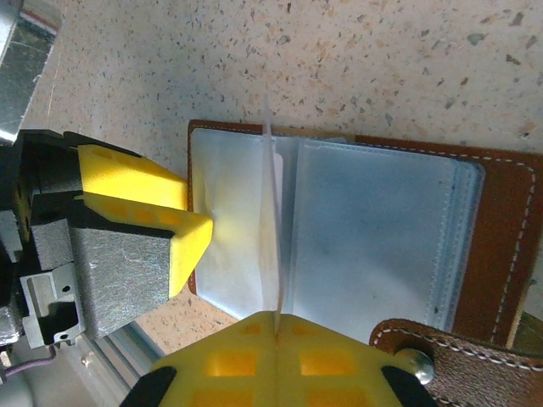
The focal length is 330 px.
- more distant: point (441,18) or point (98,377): Point (98,377)
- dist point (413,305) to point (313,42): 103 millimetres
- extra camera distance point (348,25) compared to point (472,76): 21 millimetres
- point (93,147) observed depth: 166 millimetres
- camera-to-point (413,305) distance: 107 millimetres
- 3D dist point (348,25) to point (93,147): 132 millimetres
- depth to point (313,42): 129 millimetres
